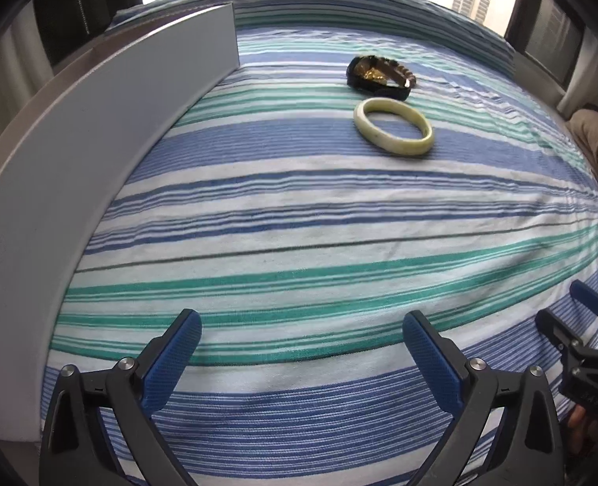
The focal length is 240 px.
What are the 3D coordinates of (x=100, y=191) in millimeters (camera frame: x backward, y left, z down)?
(-139, 154, -40)

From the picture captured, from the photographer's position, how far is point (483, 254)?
0.455 ft

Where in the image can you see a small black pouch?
(377, 78)

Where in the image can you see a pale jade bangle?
[384,144]

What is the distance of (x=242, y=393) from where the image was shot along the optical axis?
0.335 feet

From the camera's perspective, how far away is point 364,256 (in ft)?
0.452

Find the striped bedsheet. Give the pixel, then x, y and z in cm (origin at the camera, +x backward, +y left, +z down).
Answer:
(303, 218), at (-14.9, -0.3, -1.5)

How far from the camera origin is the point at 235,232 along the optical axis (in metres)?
0.143

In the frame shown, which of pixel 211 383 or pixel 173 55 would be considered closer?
pixel 211 383

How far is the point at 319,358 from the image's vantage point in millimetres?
111

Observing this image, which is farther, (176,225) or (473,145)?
(473,145)

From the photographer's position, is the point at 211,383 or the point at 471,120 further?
the point at 471,120

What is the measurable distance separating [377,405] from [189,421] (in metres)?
0.098

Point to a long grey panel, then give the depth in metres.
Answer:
[106,159], 0.134 metres

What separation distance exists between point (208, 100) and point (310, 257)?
20.7cm

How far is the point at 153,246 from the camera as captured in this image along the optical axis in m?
0.137

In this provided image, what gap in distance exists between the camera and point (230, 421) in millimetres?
95

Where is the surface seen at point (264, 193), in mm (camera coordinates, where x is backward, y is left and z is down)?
(-156, 23, -32)

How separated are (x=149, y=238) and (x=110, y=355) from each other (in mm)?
82

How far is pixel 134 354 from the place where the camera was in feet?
0.348

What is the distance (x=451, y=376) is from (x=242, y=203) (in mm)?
145
